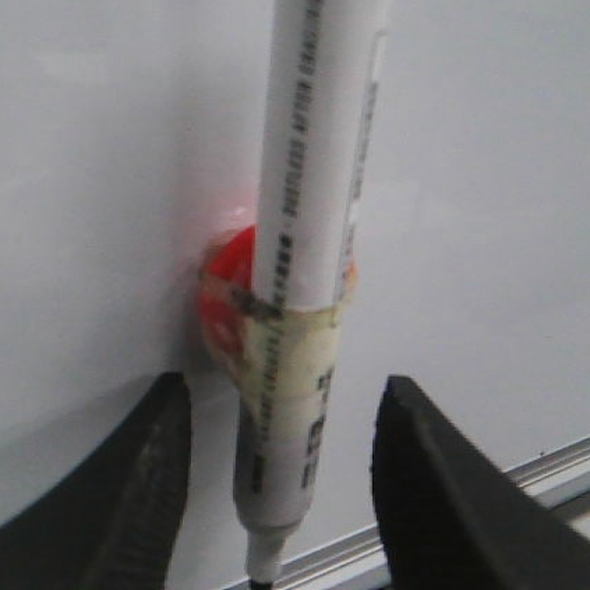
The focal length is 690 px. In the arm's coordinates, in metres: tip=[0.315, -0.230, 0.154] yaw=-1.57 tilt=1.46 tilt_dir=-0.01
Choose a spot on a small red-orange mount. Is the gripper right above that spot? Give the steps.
Small red-orange mount: pixel (223, 286)
Spot straight below the gripper: (271, 544)
Gap right in the picture ≈ -0.011 m
Gap up in the picture ≈ 0.002 m
Picture right, in the arm's axes = (cos(yaw), sin(yaw)) = (cos(-1.57), sin(-1.57)) = (0.001, -1.000)
Picture up, in the arm's axes = (-sin(yaw), cos(yaw)) = (1.000, 0.001)
Move = gap right * picture right + gap up * picture up = -0.011 * (0.001, -1.000) + 0.002 * (1.000, 0.001) = (0.002, 0.011) m
New position = tip + move = (0.315, -0.230) + (0.002, 0.011) = (0.317, -0.219) m
Length of the move = sqrt(0.002^2 + 0.011^2) = 0.011 m
Lined up (within 0.02 m)? 0.011 < 0.02, so yes
